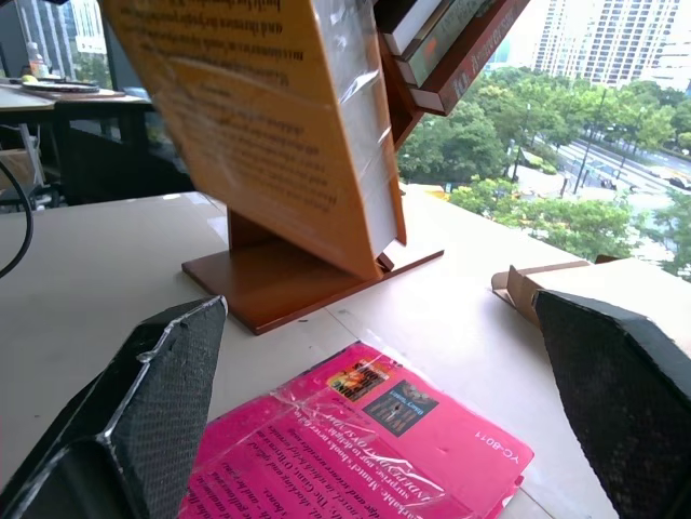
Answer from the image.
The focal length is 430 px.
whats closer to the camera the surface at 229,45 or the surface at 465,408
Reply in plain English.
The closer one is the surface at 229,45.
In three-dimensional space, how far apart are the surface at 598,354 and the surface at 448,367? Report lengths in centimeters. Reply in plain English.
It comes to 29.4 centimeters.
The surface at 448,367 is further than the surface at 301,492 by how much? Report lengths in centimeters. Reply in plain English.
Roughly 12.5 centimeters.
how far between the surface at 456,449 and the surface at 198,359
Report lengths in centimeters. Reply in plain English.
They're about 23.0 centimeters apart.
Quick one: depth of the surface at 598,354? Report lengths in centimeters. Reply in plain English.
It's roughly 7.7 centimeters from the lens.
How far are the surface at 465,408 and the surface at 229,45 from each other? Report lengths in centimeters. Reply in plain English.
28.2 centimeters or so.
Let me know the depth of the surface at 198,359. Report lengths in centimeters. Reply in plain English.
I'd say 8.6 centimeters.
